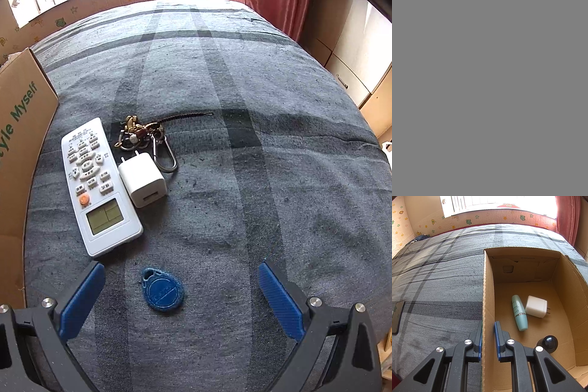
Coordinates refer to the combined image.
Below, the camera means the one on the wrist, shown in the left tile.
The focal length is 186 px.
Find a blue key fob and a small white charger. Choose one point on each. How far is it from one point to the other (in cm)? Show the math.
Blue key fob: at (162, 289), depth ≈ 11.6 cm
Small white charger: at (144, 183), depth ≈ 12.4 cm
Offset across the image ≈ 7.2 cm
Depth offset = 12.4 - 11.6 = 0.8 cm
Total distance = sqrt(offset across the image^2 + depth offset^2) = sqrt(7.2^2 + 0.8^2) = 7.2 cm
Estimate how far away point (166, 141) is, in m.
0.156
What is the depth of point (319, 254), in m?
0.115
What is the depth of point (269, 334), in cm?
10.2
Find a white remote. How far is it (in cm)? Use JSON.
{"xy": [98, 186], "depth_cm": 13.5}
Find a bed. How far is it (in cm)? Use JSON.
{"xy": [291, 180], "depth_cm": 13.6}
